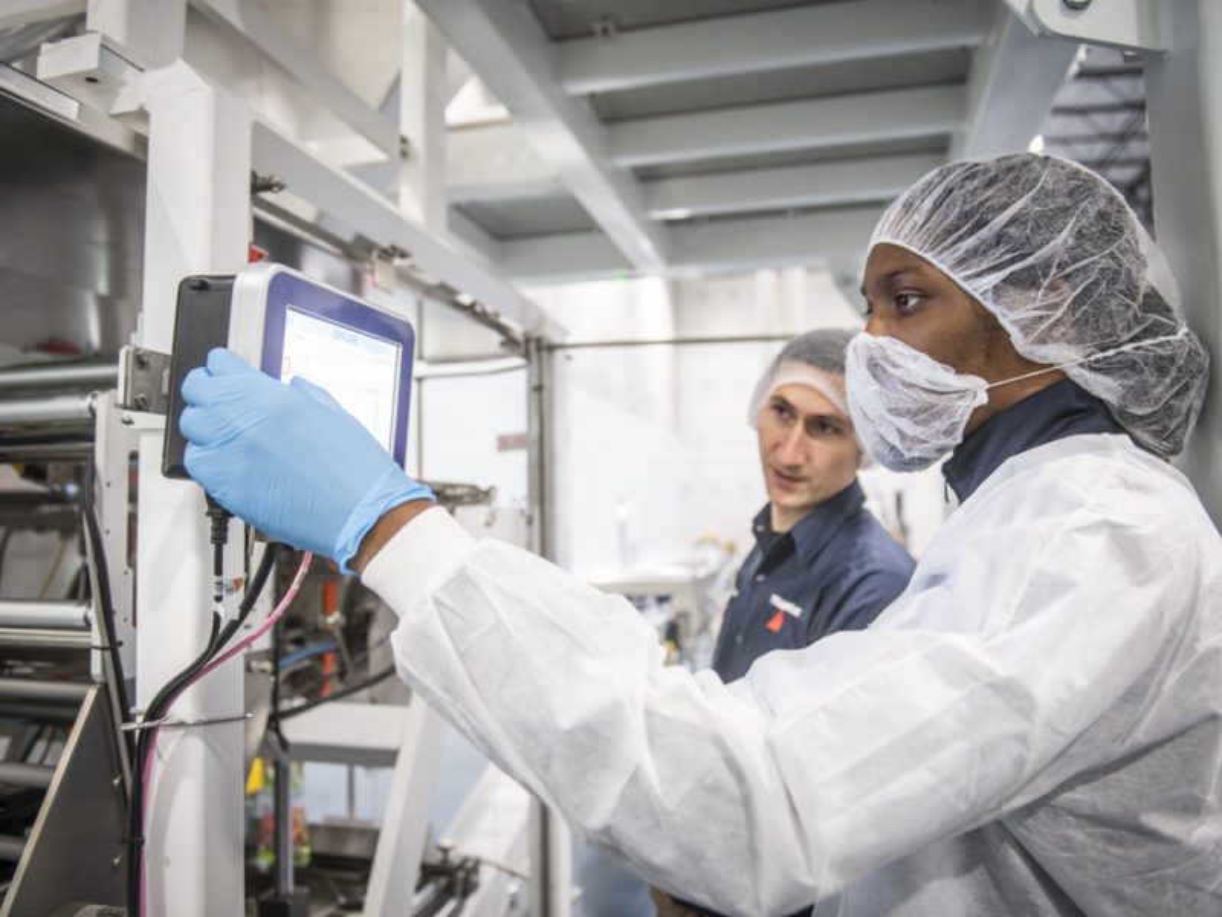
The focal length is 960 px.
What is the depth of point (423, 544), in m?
0.729
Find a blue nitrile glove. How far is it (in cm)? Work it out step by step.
Position in the image: (289, 459)
Edges: (182, 385), (381, 517)
Size in pixels = √((381 − 182)² + (517 − 385)²) = 239 px
Actual size ≈ 19.1 cm
Distance = focal length × actual size / size in pixels = 960 × 19.1 / 239 = 76.7 cm
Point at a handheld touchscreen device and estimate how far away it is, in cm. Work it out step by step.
Position in the image: (297, 346)
Edges: (177, 318), (410, 373)
Size in pixels = √((410 − 177)² + (373 − 318)²) = 239 px
Actual size ≈ 20.4 cm
Distance = focal length × actual size / size in pixels = 960 × 20.4 / 239 = 81.9 cm
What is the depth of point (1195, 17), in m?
0.859
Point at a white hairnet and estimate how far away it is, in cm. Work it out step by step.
Position in the image: (1063, 281)
Edges: (938, 168), (1201, 401)
Size in pixels = √((1201 − 938)² + (401 − 168)²) = 351 px
Actual size ≈ 31.8 cm
Distance = focal length × actual size / size in pixels = 960 × 31.8 / 351 = 87.0 cm
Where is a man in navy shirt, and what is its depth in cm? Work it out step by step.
Position in the image: (808, 517)
Edges: (796, 648), (821, 330)
Size in pixels = √((821 − 796)² + (648 − 330)²) = 319 px
Actual size ≈ 50.8 cm
Distance = focal length × actual size / size in pixels = 960 × 50.8 / 319 = 152.9 cm
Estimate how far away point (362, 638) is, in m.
1.782
